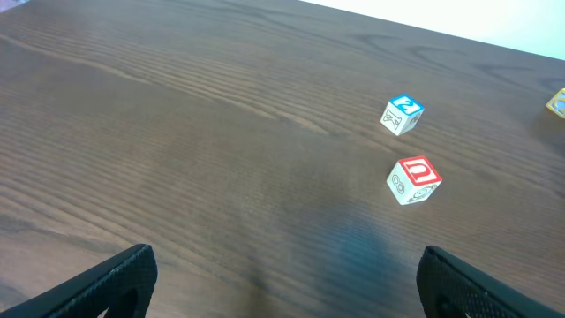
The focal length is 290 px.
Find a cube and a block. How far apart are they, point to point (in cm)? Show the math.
Cube: at (404, 109), depth ≈ 30.7 cm
Block: at (415, 179), depth ≈ 24.5 cm
Offset across the image ≈ 7.2 cm
Depth offset = 30.7 - 24.5 = 6.2 cm
Total distance = √(offset across the image² + depth offset²) = √(7.2² + 6.2²) = 9.5 cm
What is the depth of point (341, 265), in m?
0.221
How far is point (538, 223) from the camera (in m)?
0.264
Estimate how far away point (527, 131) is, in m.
0.353
